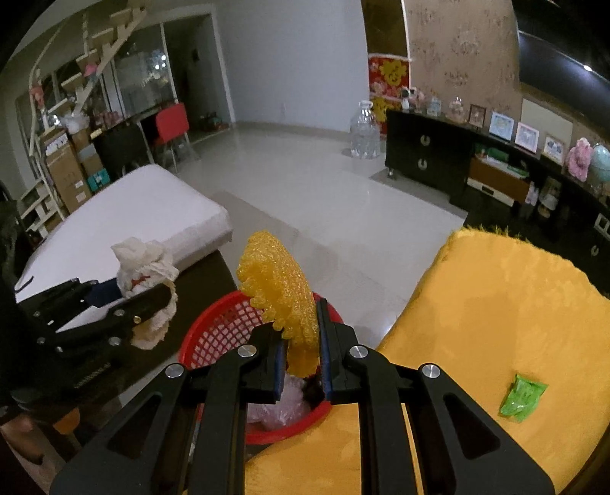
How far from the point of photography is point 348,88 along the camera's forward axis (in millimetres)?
1605

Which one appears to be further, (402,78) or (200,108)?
(200,108)

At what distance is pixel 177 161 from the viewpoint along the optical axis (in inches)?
90.30

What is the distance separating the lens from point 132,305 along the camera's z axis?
0.390ft

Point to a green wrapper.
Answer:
(522, 396)

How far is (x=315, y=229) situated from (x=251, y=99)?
2.563 m

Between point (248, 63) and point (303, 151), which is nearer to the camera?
point (303, 151)

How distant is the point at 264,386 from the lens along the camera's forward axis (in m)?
0.063

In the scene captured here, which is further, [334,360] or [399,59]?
[399,59]

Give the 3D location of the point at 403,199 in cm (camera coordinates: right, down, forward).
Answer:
(53.1, -27.0, 115.3)

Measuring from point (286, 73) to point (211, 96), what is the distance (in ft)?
6.637

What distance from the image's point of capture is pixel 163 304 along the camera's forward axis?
14.6 cm

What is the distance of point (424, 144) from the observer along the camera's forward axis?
3.377 ft

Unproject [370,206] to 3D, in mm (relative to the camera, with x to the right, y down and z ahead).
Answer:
(336, -219, 1141)

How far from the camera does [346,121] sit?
1835mm

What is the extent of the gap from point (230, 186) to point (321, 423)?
1572mm

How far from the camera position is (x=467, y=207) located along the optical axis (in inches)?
40.35

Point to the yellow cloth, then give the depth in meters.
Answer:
(495, 304), 0.246 meters

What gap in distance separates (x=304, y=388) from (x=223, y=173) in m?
1.778
